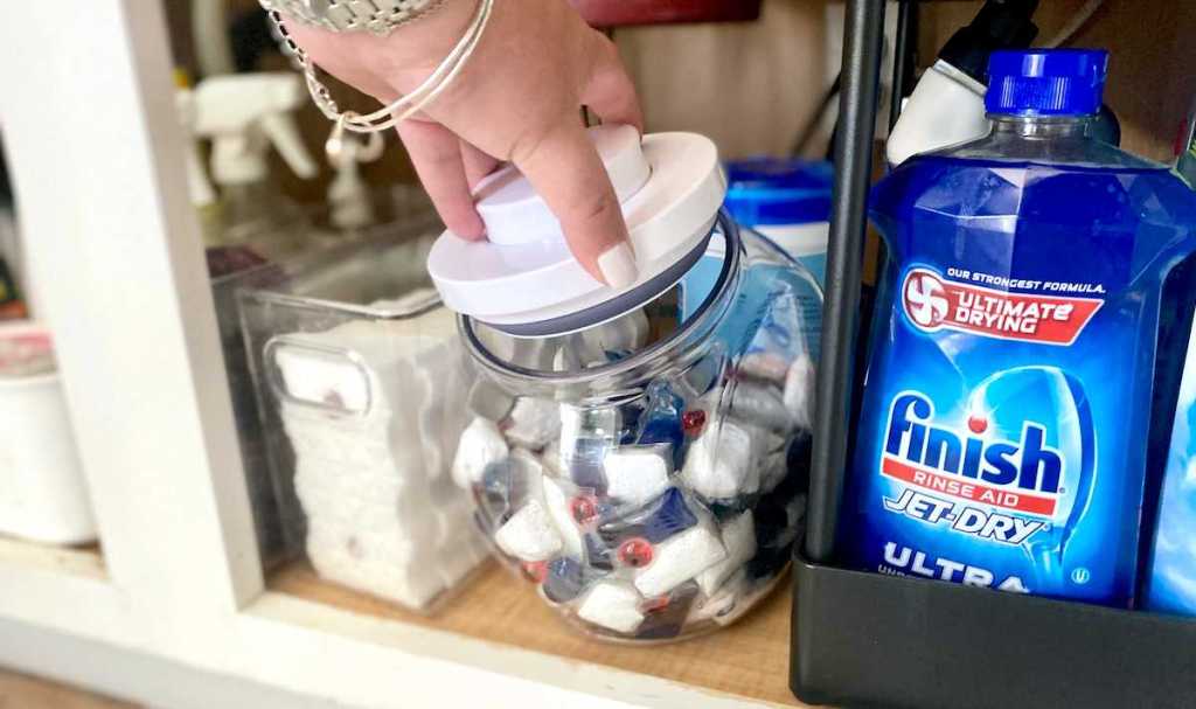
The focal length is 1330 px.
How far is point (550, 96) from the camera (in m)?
0.48
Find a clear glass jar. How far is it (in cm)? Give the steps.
Pixel: (654, 445)
Edge pixels: (540, 592), (794, 262)
Apparent size = √((794 − 540)² + (592 − 262)²) = 416 px
True size ≈ 18.1 cm
Depth = focal length × true size / apparent size = 1330 × 18.1 / 416 = 57.9 cm
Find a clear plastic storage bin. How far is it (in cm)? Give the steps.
Pixel: (366, 422)
Edge pixels: (334, 257), (405, 605)
Apparent size = √((405 − 334)² + (605 − 257)²) = 355 px
True size ≈ 17.5 cm
Depth = focal length × true size / apparent size = 1330 × 17.5 / 355 = 65.6 cm
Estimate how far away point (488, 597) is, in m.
0.66
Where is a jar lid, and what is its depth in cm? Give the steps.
Pixel: (543, 255)
Edge pixels: (445, 300), (720, 173)
Apparent size = √((720 − 445)² + (300 − 173)²) = 303 px
True size ≈ 11.8 cm
Depth = focal length × true size / apparent size = 1330 × 11.8 / 303 = 51.8 cm
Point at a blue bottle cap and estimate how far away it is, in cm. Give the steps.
Pixel: (1047, 82)
Edge pixels: (988, 87), (1104, 78)
Apparent size = √((1104 − 988)² + (87 − 78)²) = 116 px
True size ≈ 4.2 cm
Depth = focal length × true size / apparent size = 1330 × 4.2 / 116 = 48.2 cm
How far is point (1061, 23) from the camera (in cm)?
61.1
